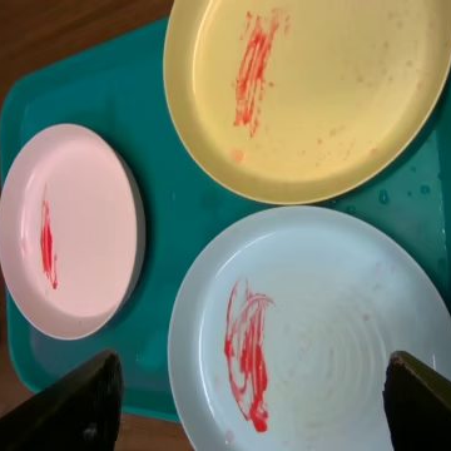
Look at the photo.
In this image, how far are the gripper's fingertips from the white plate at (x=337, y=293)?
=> Around 161 millimeters to the white plate at (x=337, y=293).
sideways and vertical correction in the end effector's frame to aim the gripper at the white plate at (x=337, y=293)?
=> The gripper should go 51 millimeters to the right and 70 millimeters down.
